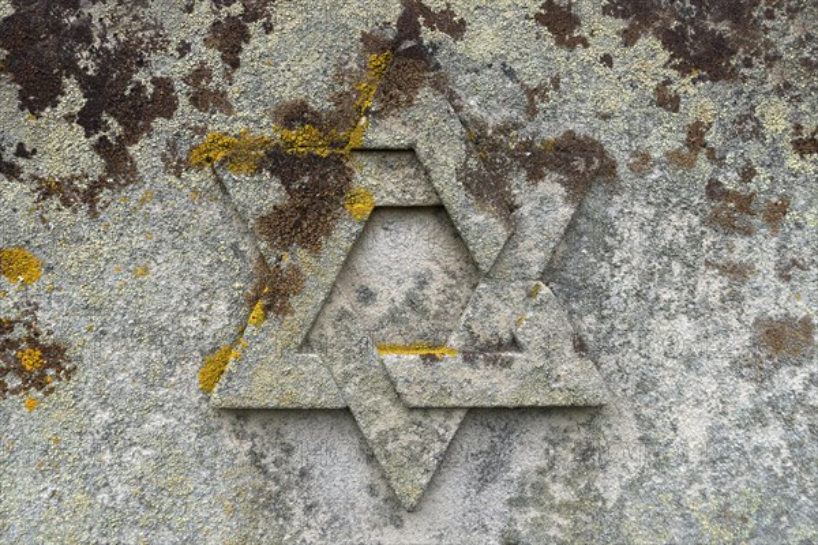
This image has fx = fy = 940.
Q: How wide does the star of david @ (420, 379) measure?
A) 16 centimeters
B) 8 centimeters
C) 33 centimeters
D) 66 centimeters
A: A) 16 centimeters
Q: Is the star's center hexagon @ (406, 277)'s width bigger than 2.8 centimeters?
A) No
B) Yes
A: B) Yes
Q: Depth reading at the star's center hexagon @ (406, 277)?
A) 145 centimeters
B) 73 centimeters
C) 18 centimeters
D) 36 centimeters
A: D) 36 centimeters
